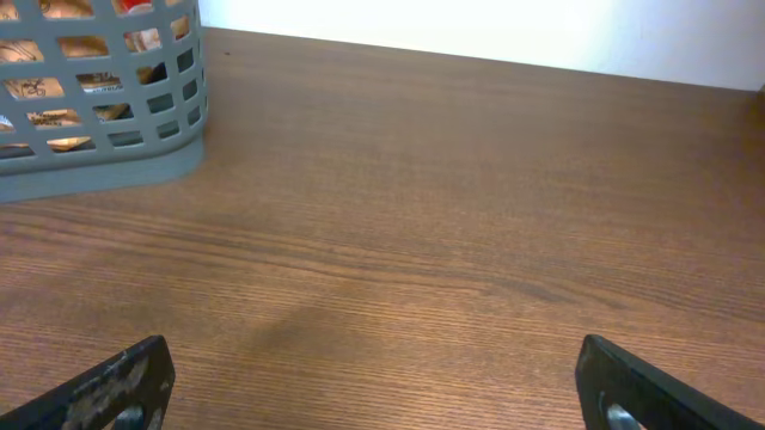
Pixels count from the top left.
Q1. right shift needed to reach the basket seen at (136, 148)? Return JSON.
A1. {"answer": false}

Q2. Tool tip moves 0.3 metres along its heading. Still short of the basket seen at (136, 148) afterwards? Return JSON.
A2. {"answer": false}

